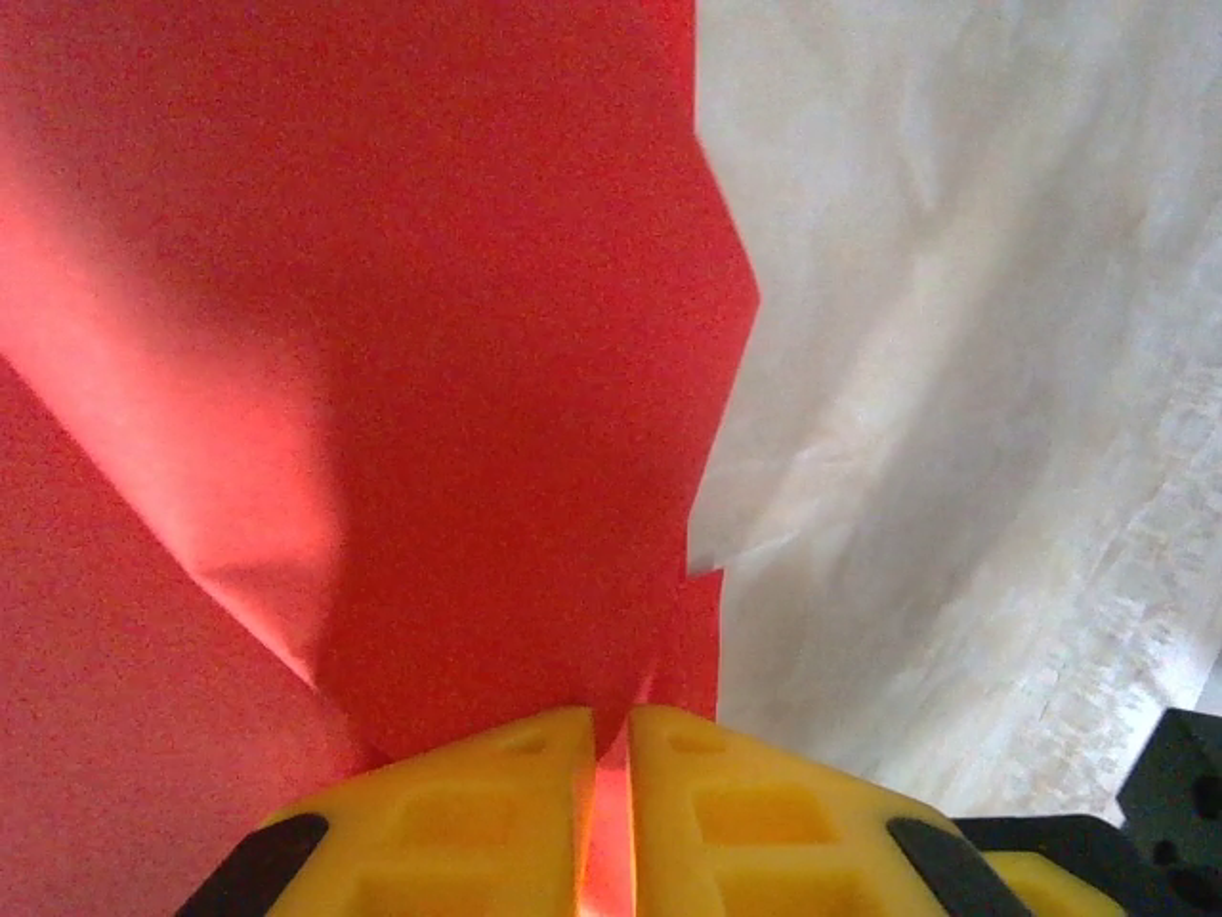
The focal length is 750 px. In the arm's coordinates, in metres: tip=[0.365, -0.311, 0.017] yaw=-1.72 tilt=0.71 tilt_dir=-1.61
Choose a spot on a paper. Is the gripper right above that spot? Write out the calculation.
Paper: at (382, 383)
Spot straight below the gripper: (601, 736)
Error right in the image ~ -0.023 m
Error up in the image ~ 0.049 m
Image right, in the arm's axes = (cos(yaw), sin(yaw)) = (cos(-1.72), sin(-1.72)) = (-0.149, -0.989)
Image up, in the arm's axes = (-sin(yaw), cos(yaw)) = (0.989, -0.149)
Move = error right * image right + error up * image up = -0.023 * (-0.149, -0.989) + 0.049 * (0.989, -0.149) = (0.052, 0.015) m
Target = tip + move = (0.365, -0.311) + (0.052, 0.015) = (0.417, -0.296) m
Distance to move = sqrt(0.052**2 + 0.015**2) = 0.054 m
Lined up (within 0.02 m)? 0.054 >= 0.02, so no
